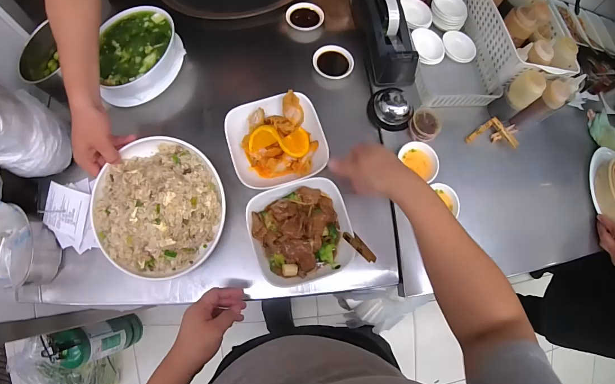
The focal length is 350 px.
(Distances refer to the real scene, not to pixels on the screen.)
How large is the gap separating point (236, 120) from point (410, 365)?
4.172ft

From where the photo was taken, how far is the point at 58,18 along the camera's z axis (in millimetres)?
392

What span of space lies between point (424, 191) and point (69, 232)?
21.98 inches

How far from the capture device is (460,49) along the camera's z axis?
0.60 metres

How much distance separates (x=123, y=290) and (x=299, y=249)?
1.046 feet

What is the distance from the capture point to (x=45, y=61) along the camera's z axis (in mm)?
578

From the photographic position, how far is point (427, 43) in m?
0.58

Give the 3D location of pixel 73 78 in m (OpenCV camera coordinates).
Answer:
(-0.347, -0.179, 0.413)

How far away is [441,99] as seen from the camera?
1.895 ft

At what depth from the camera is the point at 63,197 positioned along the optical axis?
1.578 feet

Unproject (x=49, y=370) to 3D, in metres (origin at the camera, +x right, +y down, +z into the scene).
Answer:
(-0.791, 0.545, 0.733)

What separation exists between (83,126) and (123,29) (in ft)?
0.82

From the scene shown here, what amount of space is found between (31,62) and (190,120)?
42.9 centimetres

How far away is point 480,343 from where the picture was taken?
32.8 centimetres

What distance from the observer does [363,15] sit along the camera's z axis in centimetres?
58.1

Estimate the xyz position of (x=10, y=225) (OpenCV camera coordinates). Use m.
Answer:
(-0.506, 0.049, 0.426)

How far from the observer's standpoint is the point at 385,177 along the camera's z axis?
0.42 m
